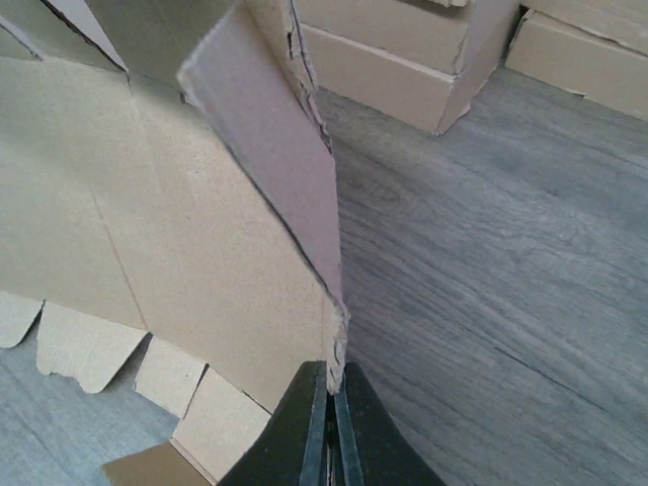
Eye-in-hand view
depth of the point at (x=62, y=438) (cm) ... 24.7
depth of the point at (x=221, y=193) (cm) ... 15.9
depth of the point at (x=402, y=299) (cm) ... 29.3
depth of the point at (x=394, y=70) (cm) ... 35.1
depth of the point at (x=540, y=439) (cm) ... 24.3
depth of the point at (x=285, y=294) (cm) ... 16.5
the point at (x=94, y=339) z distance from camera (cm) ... 27.0
